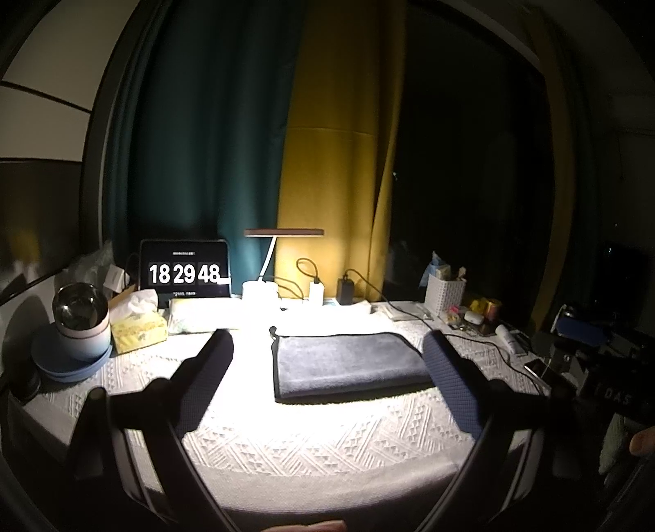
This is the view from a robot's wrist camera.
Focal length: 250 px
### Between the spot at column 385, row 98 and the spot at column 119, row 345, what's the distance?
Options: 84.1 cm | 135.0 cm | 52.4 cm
84.1 cm

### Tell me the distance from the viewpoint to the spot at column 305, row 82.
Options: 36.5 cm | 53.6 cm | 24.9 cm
53.6 cm

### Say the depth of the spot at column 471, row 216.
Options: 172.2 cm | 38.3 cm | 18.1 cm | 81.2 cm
81.2 cm

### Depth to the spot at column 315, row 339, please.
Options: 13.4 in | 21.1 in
21.1 in

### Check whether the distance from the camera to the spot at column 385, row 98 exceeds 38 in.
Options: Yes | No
No

